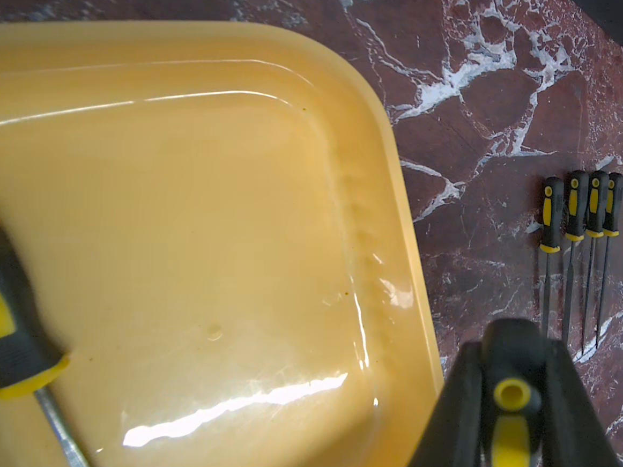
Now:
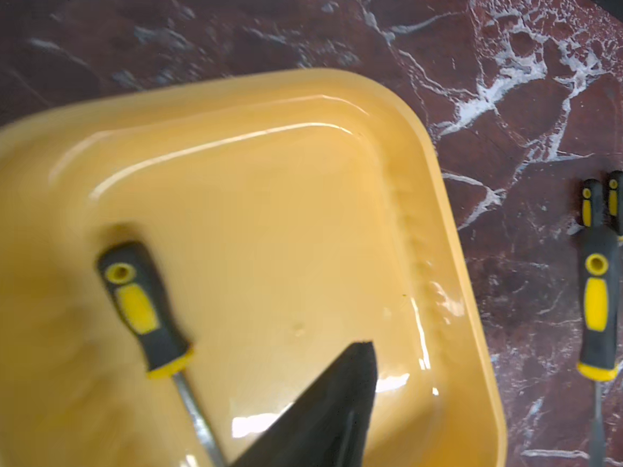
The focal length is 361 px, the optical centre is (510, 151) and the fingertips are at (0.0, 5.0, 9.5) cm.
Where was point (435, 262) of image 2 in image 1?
[385, 257]
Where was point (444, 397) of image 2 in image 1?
[385, 405]
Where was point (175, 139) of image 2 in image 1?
[56, 93]
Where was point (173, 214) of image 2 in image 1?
[48, 187]
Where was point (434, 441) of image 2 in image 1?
[371, 453]
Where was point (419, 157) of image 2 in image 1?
[374, 139]
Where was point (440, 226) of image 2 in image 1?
[395, 217]
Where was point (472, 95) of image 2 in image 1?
[436, 78]
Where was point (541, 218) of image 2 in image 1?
[500, 214]
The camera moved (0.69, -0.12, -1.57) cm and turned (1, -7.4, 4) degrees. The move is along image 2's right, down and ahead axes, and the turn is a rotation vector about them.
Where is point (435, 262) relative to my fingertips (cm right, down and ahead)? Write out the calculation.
Match in image 1: (385, 257)
Lens distortion: small
With the camera's turn undone = (385, 257) rotated by (-1, 7.4, -4) degrees = (442, 267)
Parallax in x = 442 - 435 = 7 px, too small to triangulate
Depth ≈ 21.3 cm
Right of the camera ≈ -4.4 cm
Down from the camera ≈ 6.1 cm
From the fingertips = (right, down, depth) - fingertips = (-4.4, 6.1, 21.3) - (0.0, 5.0, 9.5) = (-4.4, 1.1, 11.8) cm
Would the fingertips close on that exact spot? no
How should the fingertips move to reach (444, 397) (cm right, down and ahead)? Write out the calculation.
Match in image 1: (385, 405)
Lens distortion: small
With the camera's turn undone = (385, 405) rotated by (-1, 7.4, -4) degrees = (452, 412)
Parallax in y = 412 - 397 = 15 px
Pixels from centre = 412 - 151 = 261 px
Depth = (focal length × move down - pixels from centre × move ahead) / parallax = (361 × (-0.12) - 261 × (-1.57)) / 15 = (-43.32 - (-409.77)) / 15 = 366.45 / 15 = 24.4 cm
Right of the camera ≈ -4.5 cm
Down from the camera ≈ 15.5 cm
From the fingertips = (right, down, depth) - fingertips = (-4.5, 15.5, 24.4) - (0.0, 5.0, 9.5) = (-4.5, 10.5, 14.9) cm
Would the fingertips close on that exact spot? no
